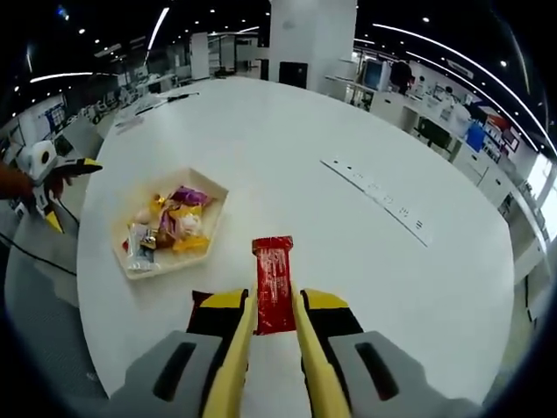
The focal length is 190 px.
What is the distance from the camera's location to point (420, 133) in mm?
2189

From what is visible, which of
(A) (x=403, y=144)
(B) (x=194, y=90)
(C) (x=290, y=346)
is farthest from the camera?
(B) (x=194, y=90)

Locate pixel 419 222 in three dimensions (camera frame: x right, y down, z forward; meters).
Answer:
(0.288, 0.027, 0.298)

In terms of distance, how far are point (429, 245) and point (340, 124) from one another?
510mm

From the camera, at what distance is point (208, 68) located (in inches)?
172.80

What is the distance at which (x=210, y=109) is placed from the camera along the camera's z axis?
670mm

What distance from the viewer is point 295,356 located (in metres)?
0.16

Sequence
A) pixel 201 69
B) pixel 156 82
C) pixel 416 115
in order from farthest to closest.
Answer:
1. pixel 201 69
2. pixel 156 82
3. pixel 416 115

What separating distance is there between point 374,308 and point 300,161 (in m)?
0.33

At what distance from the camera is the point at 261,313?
0.379ft

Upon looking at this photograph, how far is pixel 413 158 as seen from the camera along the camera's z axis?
0.49 metres

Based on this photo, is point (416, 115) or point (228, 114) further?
point (416, 115)

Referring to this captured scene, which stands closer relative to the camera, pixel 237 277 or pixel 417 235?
pixel 237 277

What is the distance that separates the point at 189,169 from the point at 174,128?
0.36 metres

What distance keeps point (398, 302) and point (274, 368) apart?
185 mm

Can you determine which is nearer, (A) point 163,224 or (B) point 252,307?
(B) point 252,307

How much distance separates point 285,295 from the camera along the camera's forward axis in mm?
124

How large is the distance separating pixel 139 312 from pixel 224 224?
0.19 metres

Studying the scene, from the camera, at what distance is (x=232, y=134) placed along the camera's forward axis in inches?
19.18

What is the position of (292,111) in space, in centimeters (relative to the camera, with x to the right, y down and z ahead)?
(5.5, -37.6, 65.0)

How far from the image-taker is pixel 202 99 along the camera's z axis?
32.08 inches

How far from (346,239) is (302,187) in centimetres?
12.9

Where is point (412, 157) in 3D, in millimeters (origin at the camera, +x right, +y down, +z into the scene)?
(456, -175, 493)
